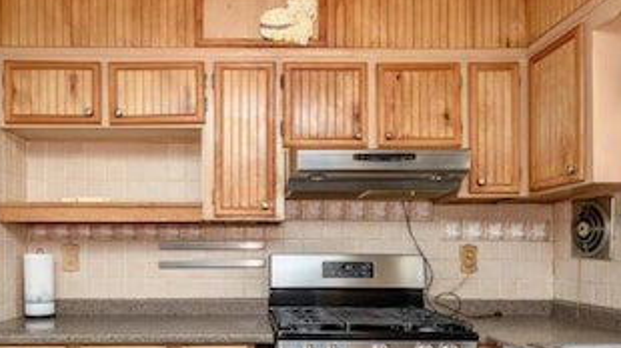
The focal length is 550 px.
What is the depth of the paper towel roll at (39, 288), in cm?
259.8
